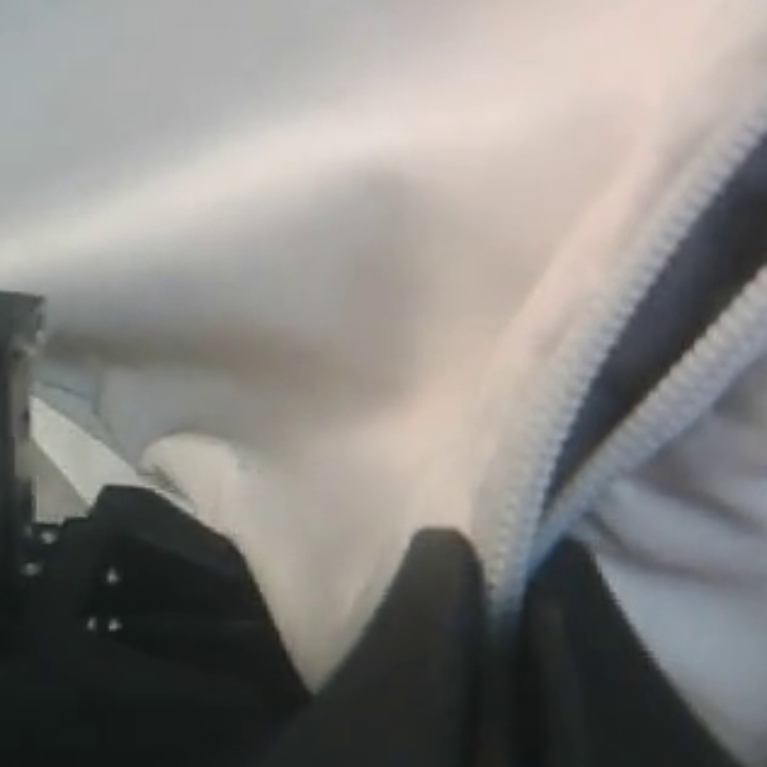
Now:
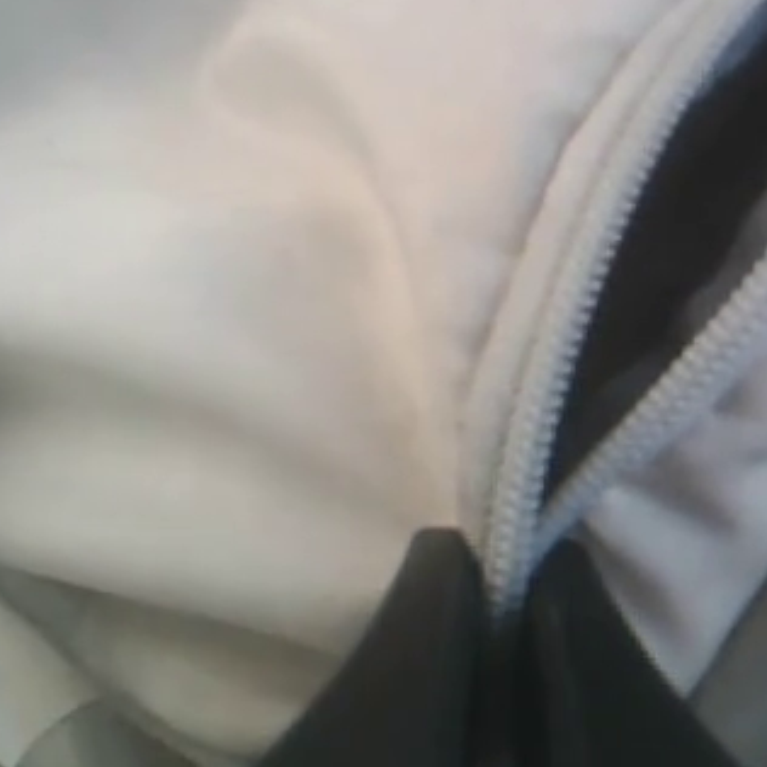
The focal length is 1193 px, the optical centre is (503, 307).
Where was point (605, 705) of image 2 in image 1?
on the gripper
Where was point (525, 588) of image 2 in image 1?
on the gripper
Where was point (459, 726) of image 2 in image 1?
on the gripper
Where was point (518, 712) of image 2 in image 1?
on the gripper
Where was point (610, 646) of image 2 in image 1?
on the gripper
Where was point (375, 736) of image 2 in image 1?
on the gripper
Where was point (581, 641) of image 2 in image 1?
on the gripper
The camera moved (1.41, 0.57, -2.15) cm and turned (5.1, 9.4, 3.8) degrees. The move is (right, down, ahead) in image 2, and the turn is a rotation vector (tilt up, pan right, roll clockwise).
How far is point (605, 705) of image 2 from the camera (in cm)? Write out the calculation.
In image 1: it moves with the camera, so can't triangulate
Depth by eye ≈ 8.6 cm
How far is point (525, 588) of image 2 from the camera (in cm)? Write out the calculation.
In image 1: it moves with the camera, so can't triangulate
Depth by eye ≈ 10.4 cm
